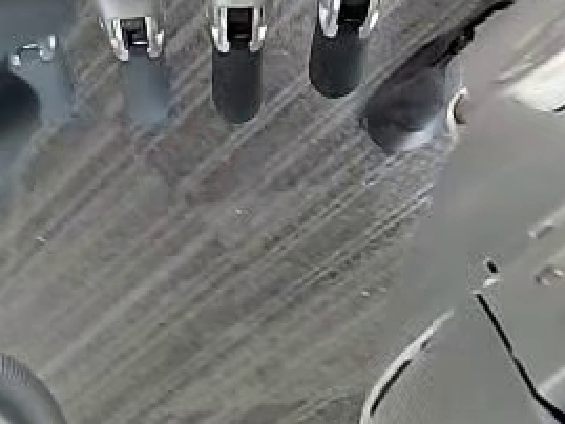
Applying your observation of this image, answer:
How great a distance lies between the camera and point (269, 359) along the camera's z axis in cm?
71.3

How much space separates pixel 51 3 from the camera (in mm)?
59

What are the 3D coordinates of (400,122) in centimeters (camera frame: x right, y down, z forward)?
(10.3, -8.1, 60.6)

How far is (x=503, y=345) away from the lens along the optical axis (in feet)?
0.619

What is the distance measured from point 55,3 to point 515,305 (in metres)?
0.169

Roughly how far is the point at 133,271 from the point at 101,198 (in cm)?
8.7

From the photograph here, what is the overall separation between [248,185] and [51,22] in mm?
590

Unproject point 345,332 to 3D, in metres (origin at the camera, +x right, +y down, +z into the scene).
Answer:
(0.062, 0.122, 0.691)

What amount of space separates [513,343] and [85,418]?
2.262 ft

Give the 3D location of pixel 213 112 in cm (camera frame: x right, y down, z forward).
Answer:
(-6.7, -9.7, 62.9)

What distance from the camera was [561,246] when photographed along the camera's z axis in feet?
0.670

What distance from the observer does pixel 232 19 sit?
0.188m

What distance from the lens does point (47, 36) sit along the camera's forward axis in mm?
61

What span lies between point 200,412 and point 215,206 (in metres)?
0.248

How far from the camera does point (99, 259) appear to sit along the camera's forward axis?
69.9cm

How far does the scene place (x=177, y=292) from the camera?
70.0 cm

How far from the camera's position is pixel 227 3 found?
183 millimetres

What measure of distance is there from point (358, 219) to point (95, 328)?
0.319m
